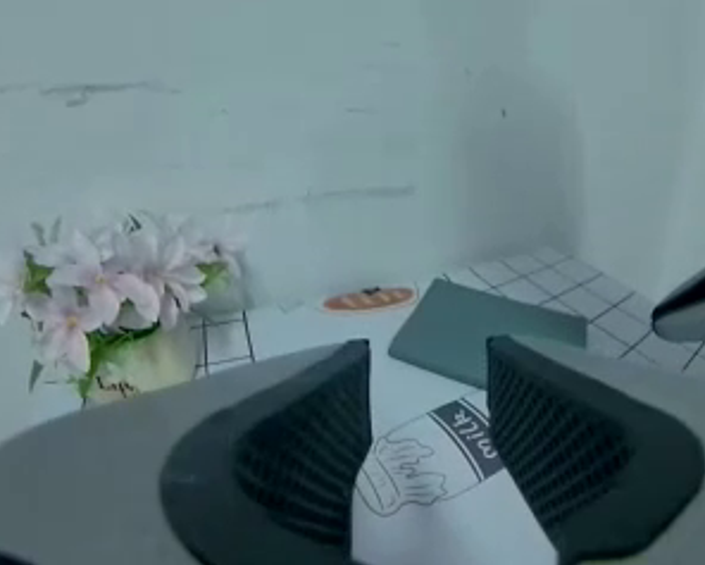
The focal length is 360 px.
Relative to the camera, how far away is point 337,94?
0.42 meters

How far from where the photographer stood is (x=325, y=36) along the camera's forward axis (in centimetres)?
38.0

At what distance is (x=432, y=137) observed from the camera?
487mm

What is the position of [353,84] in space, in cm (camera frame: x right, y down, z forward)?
(-0.6, -25.4, 42.1)

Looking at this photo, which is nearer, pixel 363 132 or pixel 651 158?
pixel 363 132

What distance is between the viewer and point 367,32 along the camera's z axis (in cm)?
38.8

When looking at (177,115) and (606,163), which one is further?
(606,163)

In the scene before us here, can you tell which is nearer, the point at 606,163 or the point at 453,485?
the point at 453,485

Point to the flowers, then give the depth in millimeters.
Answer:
(108,287), 272 millimeters

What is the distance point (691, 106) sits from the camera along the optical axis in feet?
2.13

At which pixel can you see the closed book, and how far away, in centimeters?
[484,327], 45.0 centimeters

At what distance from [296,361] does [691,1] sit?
1.20m

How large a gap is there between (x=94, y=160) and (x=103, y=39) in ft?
0.47

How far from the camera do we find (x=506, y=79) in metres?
0.47

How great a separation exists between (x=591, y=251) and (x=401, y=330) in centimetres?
57.8

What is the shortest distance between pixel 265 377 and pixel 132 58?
438 mm

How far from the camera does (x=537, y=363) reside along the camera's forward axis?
3.15 inches

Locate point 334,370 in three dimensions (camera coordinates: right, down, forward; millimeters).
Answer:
(-4, 21, 92)

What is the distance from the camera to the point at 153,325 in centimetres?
34.2
